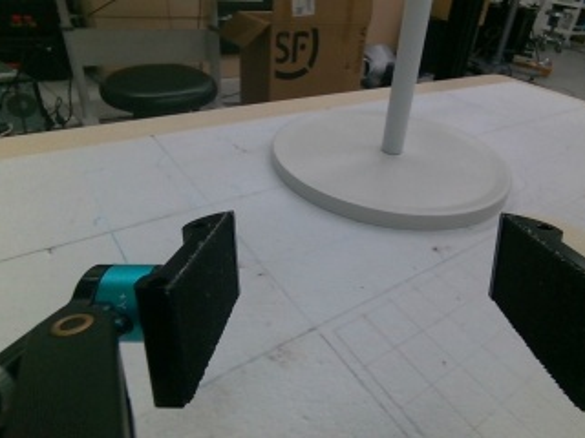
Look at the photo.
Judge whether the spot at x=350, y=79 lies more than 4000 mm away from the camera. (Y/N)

N

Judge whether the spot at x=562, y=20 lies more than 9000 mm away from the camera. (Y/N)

N

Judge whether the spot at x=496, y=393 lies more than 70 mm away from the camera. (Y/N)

Y

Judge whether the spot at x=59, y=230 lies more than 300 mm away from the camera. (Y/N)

N

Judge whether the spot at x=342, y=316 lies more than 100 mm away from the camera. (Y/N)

Y

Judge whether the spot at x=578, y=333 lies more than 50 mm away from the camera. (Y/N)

Y

